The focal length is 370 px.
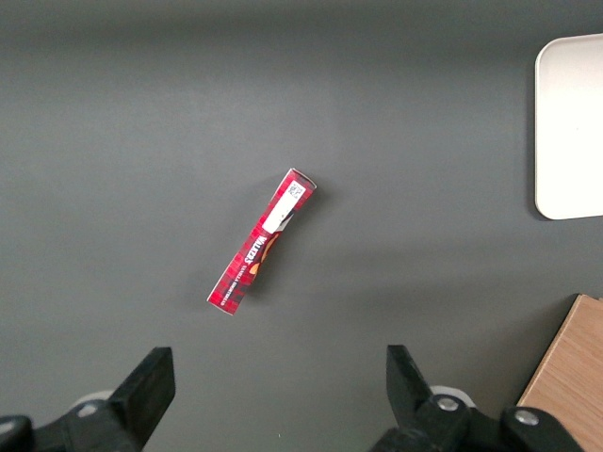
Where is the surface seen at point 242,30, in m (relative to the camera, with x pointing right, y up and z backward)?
(-0.087, 0.284, -0.515)

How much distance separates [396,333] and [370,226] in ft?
0.613

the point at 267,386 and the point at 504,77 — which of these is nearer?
the point at 504,77

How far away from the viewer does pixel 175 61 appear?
0.522 metres

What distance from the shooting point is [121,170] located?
548 millimetres

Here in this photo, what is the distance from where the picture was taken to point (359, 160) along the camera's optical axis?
21.51 inches

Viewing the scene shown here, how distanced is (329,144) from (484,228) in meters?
0.275

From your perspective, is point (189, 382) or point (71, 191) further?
point (189, 382)

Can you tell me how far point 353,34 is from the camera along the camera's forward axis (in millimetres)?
515

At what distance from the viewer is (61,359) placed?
60.0cm

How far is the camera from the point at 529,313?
0.590m

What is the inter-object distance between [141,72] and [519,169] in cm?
57.8

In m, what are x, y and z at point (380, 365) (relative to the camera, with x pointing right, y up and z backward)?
(0.131, -0.233, -0.630)

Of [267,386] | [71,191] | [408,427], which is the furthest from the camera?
[267,386]

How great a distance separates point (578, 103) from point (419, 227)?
11.54 inches

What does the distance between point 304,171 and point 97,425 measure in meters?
0.480

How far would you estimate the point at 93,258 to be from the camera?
0.570 meters

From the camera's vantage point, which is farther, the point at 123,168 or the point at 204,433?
the point at 204,433

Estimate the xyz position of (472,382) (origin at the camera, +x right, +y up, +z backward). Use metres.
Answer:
(0.289, -0.261, -0.624)

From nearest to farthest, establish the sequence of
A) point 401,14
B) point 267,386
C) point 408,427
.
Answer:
point 408,427, point 401,14, point 267,386

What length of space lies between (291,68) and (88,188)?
1.165ft

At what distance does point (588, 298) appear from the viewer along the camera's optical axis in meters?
0.573

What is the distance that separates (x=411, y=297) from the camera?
58.6 centimetres
